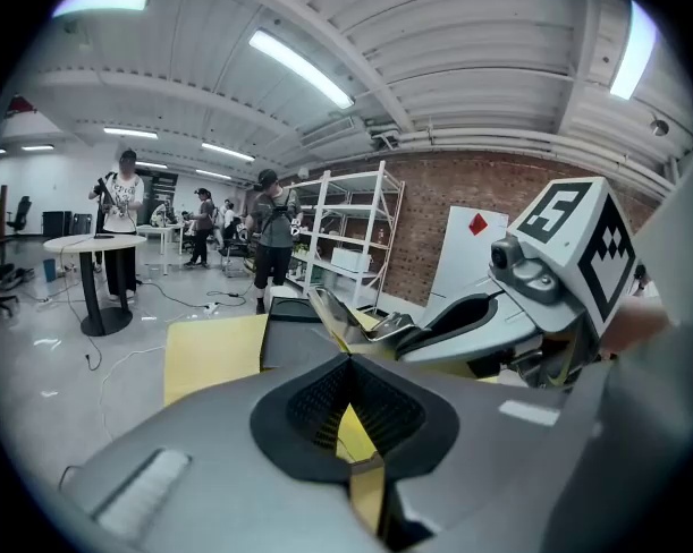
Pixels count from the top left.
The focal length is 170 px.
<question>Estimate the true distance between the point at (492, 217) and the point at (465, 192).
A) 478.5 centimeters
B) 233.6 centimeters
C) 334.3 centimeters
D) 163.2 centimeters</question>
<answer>C</answer>
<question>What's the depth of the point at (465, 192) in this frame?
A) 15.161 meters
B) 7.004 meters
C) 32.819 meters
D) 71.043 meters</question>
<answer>B</answer>
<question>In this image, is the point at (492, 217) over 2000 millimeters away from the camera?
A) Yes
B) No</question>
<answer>A</answer>
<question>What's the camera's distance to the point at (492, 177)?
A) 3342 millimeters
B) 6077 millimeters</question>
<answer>B</answer>
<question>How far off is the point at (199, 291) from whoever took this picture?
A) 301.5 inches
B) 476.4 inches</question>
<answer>A</answer>
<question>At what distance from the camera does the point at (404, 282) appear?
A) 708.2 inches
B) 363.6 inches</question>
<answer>B</answer>
